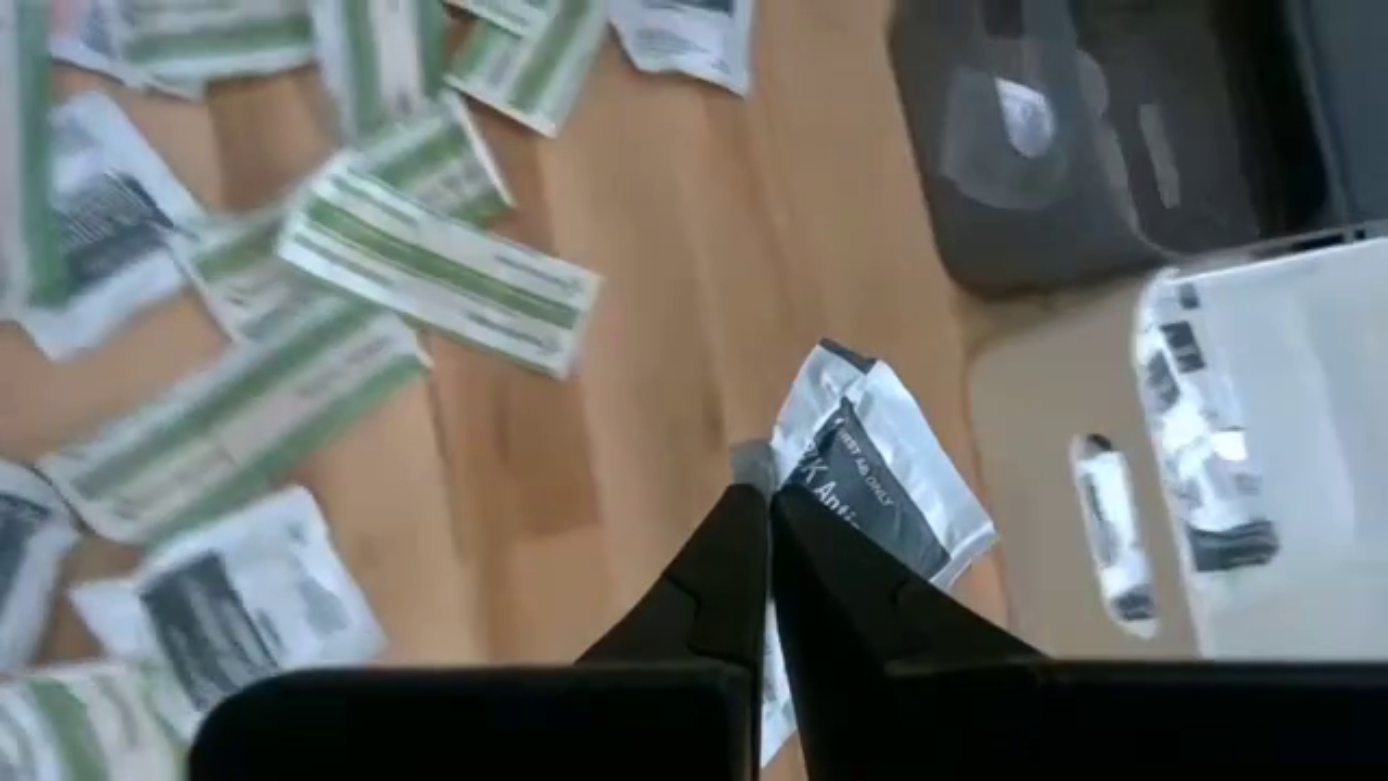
Find the distance between the white packet near (239, 608) and the camera. Answer in inches.
=> Approximately 7.2 inches
0.7 inches wide hole, the green-and-white bandage strip near (189, 456) pass or not
=> No
What's the distance from my viewpoint to the green-and-white bandage strip near (189, 456)? Answer in inches.
=> Approximately 7.2 inches
